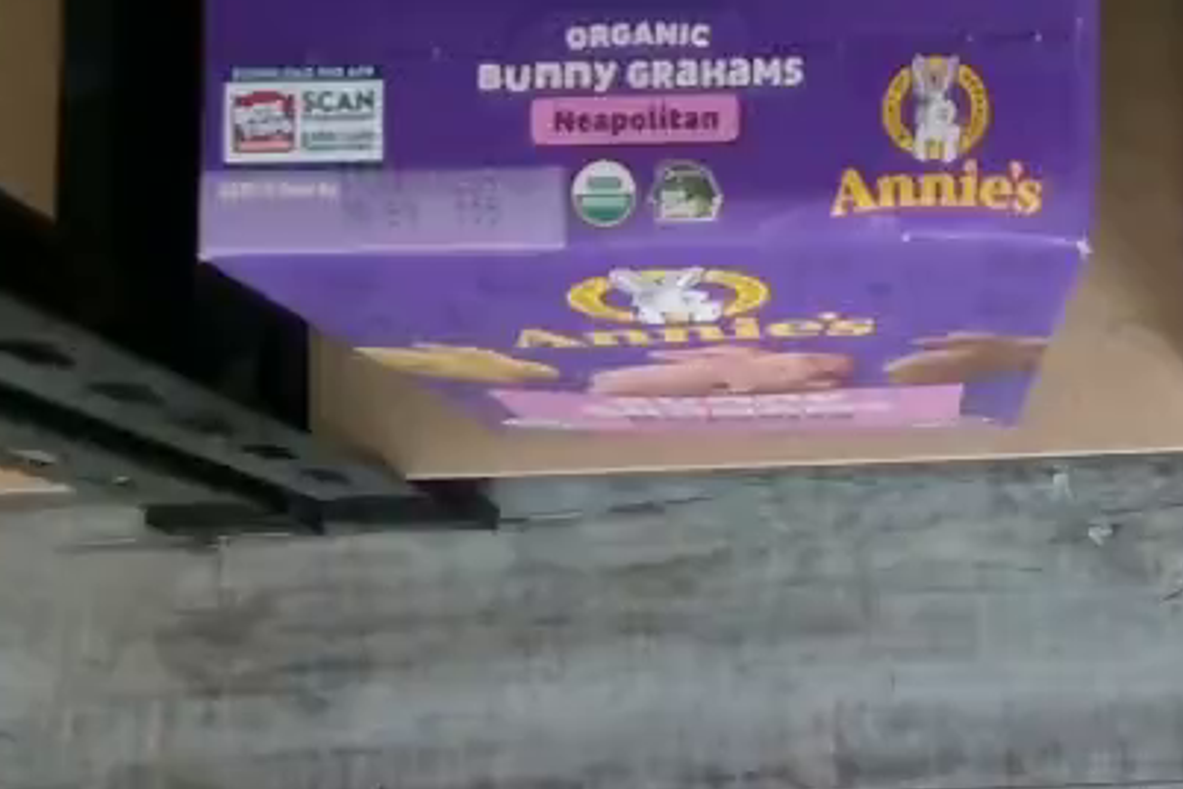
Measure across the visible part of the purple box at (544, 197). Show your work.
True size: about 13.5 cm
Edges: (204, 200), (1089, 194)
Size in pixels = sqrt((1089 - 204)^2 + (200 - 194)^2) = 885 px
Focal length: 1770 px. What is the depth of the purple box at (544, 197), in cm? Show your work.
Distance = focal length * true size / size in pixels = 1770 * 13.5 / 885 = 27.0 cm
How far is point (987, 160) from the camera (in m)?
0.263
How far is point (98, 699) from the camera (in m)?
0.551
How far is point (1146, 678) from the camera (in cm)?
51.9
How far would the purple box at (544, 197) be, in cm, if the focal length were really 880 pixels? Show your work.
Distance = focal length * true size / size in pixels = 880 * 13.5 / 885 = 13.4 cm
